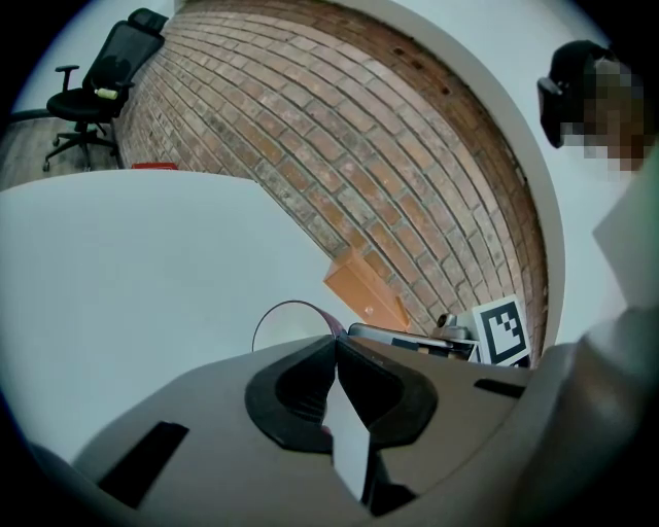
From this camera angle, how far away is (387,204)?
39.2 centimetres

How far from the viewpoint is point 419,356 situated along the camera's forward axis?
0.230 ft

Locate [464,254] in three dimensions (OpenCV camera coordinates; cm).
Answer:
(41.8, -2.2, 39.9)

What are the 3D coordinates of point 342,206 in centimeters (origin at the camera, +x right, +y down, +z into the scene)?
(3.0, -15.2, 41.1)

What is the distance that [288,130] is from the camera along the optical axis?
0.355m

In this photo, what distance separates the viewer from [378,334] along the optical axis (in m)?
0.150

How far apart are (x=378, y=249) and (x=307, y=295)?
26.3 centimetres

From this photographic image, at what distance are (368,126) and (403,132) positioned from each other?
9.5cm

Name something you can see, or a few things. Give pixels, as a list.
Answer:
- black office chair (97, 89)
- cup (288, 323)

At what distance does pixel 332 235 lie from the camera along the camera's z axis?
44.2cm

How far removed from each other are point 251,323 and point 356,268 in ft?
0.814

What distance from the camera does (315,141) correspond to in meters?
0.360

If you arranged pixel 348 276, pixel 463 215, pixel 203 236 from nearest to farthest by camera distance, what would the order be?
pixel 203 236 → pixel 348 276 → pixel 463 215

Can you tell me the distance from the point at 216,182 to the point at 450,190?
1.900 feet

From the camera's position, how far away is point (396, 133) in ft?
1.061

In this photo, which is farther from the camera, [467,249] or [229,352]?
[467,249]

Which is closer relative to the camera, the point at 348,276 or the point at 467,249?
the point at 348,276

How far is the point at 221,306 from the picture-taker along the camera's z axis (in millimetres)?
141
